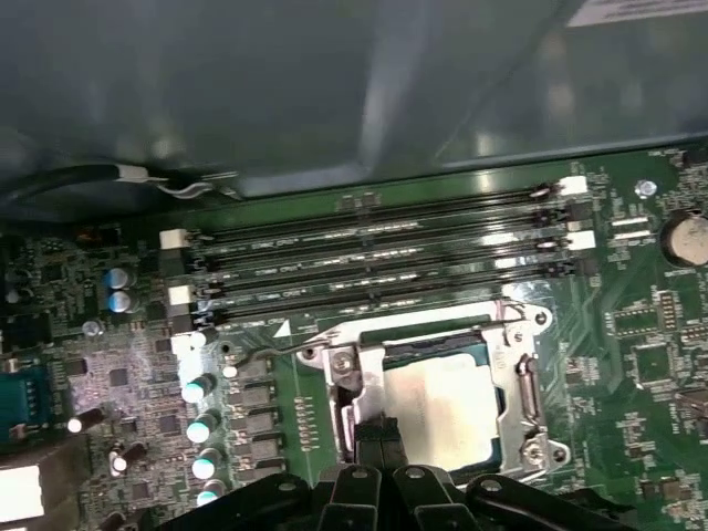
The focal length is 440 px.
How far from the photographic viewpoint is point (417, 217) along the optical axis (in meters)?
0.174

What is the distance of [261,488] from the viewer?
0.103 meters

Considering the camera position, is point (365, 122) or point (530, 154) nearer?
point (365, 122)

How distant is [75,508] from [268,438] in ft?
0.258

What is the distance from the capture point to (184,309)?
0.507 feet

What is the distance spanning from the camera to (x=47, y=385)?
0.549ft

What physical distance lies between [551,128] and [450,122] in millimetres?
43

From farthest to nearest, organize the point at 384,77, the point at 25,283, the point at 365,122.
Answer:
the point at 25,283
the point at 365,122
the point at 384,77

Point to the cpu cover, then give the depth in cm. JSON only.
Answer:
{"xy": [521, 375], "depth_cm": 17.1}

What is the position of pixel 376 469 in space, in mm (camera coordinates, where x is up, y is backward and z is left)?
(-52, -115, -7)

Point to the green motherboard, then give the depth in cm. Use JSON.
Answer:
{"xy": [641, 332], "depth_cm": 17.9}

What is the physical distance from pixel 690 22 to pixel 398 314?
121 mm

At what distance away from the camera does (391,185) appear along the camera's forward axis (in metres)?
0.174

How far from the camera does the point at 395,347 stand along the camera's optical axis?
17.0 cm

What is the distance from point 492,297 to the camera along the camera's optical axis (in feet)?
0.575

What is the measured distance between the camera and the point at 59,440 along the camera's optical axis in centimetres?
16.0

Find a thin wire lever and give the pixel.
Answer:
(271, 352)

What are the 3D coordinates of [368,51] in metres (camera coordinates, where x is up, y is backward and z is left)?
(0.040, -0.079, -0.003)

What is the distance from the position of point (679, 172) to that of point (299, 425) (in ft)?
0.617

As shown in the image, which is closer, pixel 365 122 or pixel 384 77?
pixel 384 77
